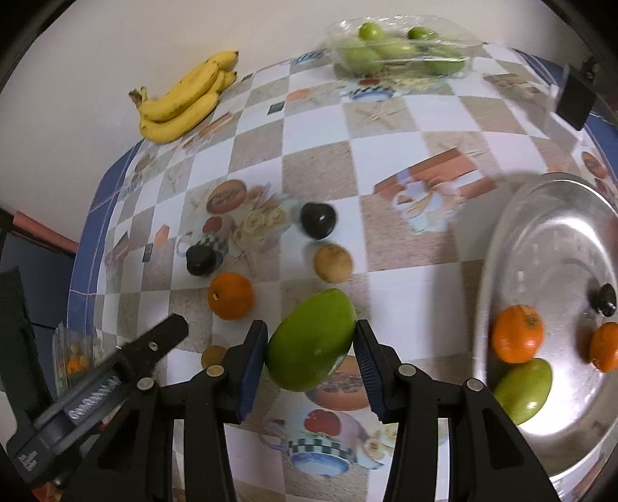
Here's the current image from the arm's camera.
The vertical direction in the picture that takes the brown fruit seen at [332, 263] to the green mango is down.
Pushing the brown fruit seen at [332, 263] to the green mango moves it, in depth from the camera, closer
